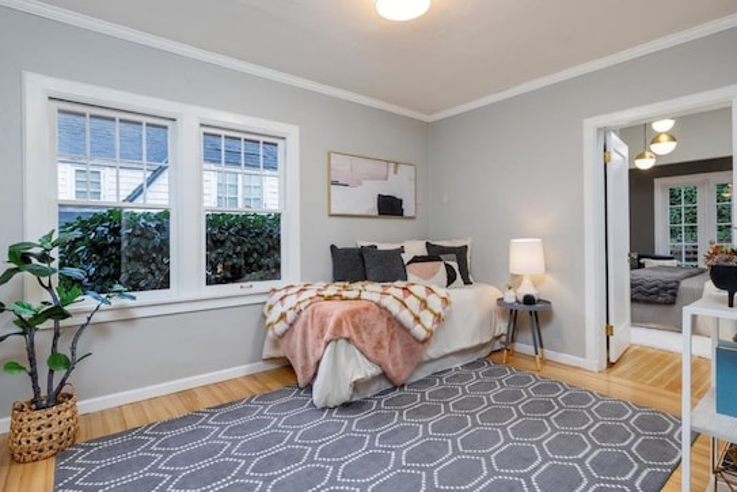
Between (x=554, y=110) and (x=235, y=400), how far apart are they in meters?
3.48

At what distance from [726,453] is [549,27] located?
2.54 metres

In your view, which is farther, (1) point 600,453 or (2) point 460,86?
(2) point 460,86

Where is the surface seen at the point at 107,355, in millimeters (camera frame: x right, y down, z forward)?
(-1723, 721, 2645)

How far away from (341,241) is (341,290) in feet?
2.81

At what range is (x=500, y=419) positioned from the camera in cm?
243

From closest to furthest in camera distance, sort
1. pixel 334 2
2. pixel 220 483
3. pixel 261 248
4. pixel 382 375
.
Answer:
pixel 220 483
pixel 334 2
pixel 382 375
pixel 261 248

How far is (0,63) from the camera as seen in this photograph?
2.30 m

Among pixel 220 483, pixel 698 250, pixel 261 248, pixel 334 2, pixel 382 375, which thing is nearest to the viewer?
pixel 220 483

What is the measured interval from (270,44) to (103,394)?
2649 mm

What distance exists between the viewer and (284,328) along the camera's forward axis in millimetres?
2957

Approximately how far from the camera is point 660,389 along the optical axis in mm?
2899

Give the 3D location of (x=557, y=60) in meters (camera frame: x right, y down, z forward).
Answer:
(1.49, -1.47, 3.15)

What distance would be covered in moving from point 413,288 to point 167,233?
188cm

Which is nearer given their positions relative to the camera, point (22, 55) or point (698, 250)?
point (22, 55)

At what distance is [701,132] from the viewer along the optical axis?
572 centimetres

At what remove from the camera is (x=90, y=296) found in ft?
8.02

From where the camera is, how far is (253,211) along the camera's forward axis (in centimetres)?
336

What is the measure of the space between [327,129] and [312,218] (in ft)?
2.80

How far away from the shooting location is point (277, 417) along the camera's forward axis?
8.11 ft

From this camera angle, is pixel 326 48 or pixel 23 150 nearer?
pixel 23 150

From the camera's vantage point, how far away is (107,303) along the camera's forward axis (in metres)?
2.34

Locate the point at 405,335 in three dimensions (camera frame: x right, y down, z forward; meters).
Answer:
(0.26, 0.64, 2.88)
